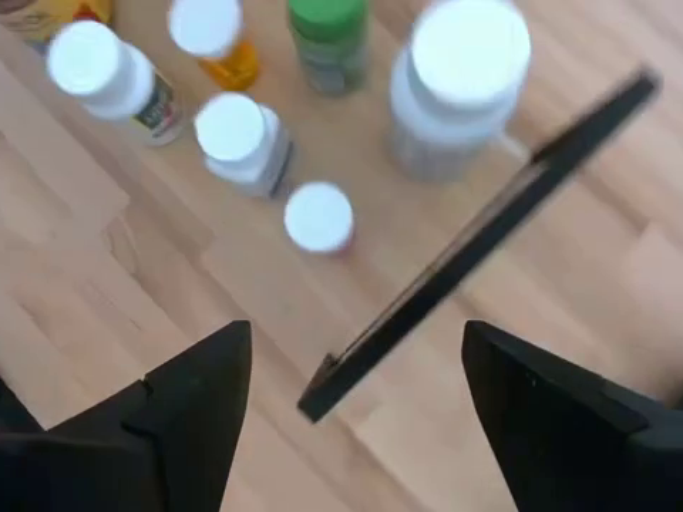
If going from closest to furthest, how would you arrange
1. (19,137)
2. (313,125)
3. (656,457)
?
1. (656,457)
2. (313,125)
3. (19,137)

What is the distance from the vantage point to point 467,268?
0.19 meters

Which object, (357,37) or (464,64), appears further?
(357,37)

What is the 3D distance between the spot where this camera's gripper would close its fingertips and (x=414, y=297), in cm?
8.7

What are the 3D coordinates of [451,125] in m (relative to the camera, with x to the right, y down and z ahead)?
(0.052, -0.061, 0.220)

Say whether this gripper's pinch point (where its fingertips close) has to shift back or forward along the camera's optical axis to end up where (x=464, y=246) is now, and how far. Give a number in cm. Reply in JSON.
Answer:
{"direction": "forward", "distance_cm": 8.4}

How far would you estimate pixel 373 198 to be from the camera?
0.34 m

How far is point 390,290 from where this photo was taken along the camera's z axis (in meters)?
0.33

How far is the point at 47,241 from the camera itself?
39.6cm

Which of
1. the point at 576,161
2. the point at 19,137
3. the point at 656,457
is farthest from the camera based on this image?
the point at 19,137

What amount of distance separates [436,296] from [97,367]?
1.070ft

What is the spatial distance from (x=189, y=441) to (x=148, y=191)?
1.200 ft

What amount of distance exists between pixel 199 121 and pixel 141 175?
0.16 m

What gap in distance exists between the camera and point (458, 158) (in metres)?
0.26

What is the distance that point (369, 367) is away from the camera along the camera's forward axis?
0.19 m

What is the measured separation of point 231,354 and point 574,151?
16.8cm

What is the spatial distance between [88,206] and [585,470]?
0.42 meters

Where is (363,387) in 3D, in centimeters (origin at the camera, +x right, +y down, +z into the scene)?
(1.7, 10.6, 37.1)

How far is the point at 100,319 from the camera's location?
0.39 m

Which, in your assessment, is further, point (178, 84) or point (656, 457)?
point (178, 84)

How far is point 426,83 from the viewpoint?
0.20 metres

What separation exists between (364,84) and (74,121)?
0.864 feet

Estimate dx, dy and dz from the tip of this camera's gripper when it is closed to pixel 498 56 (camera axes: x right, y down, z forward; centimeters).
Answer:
(6.2, -10.6, 9.2)

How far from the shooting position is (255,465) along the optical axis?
0.37 meters

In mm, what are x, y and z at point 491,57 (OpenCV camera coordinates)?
(65, -85, 201)

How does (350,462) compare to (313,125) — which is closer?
(313,125)

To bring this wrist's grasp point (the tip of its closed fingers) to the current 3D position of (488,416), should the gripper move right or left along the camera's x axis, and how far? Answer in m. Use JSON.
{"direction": "right", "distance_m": 0.025}
